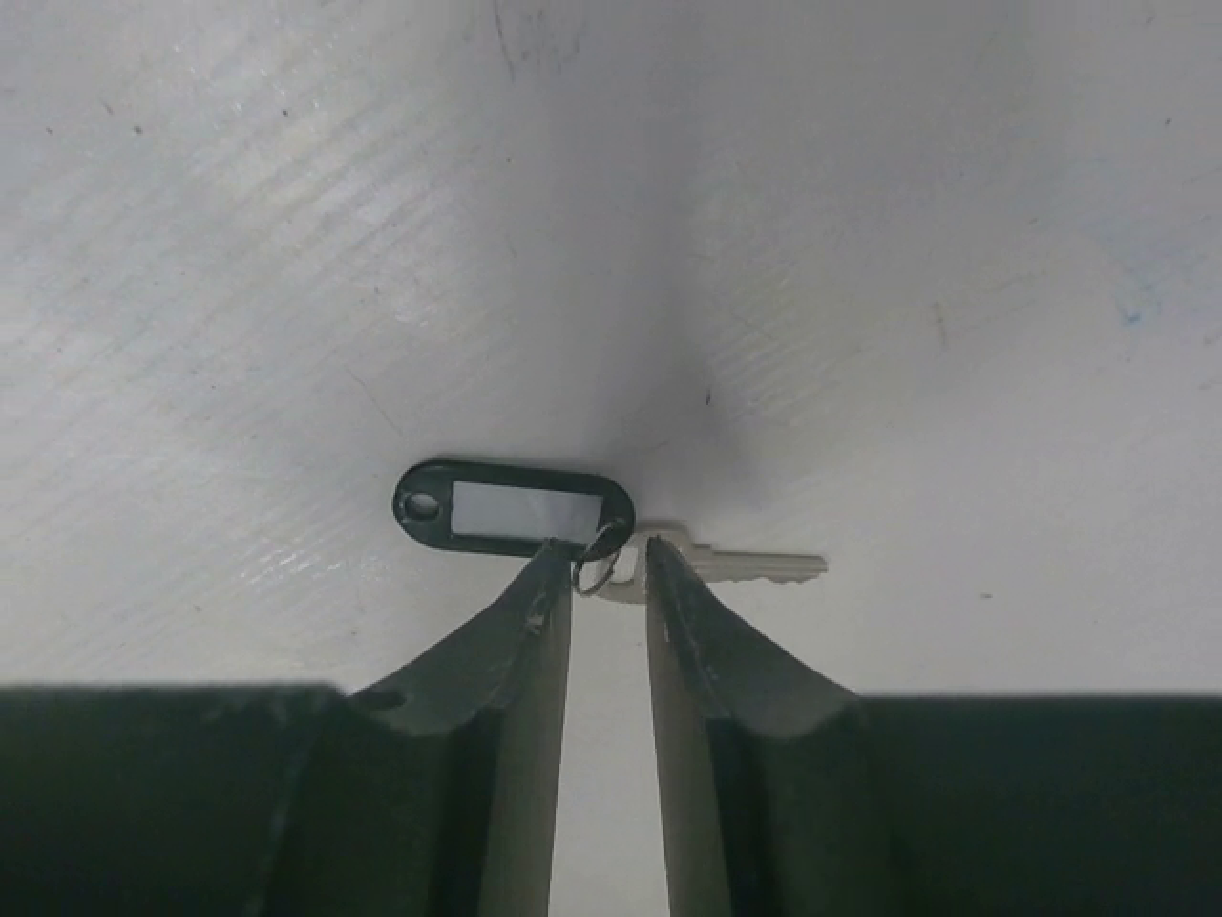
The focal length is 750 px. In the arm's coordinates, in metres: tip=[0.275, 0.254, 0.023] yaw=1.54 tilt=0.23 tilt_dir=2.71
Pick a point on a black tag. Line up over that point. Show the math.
Black tag: pixel (512, 511)
Spot straight below the gripper: (602, 526)
Gap right in the picture ≈ -0.019 m
Gap up in the picture ≈ 0.003 m
Picture right, in the arm's axes = (cos(yaw), sin(yaw)) = (cos(1.54), sin(1.54)) = (0.031, 1.000)
Picture up, in the arm's axes = (-sin(yaw), cos(yaw)) = (-1.000, 0.031)
Move = gap right × picture right + gap up × picture up = -0.019 × (0.031, 1.000) + 0.003 × (-1.000, 0.031) = (-0.004, -0.019) m
Goal = tip + move = (0.275, 0.254) + (-0.004, -0.019) = (0.271, 0.235) m
Distance to move = √((-0.004)² + (-0.019)²) = 0.019 m
Lined up before the move (within 0.02 m)? 0.019 < 0.02, so yes
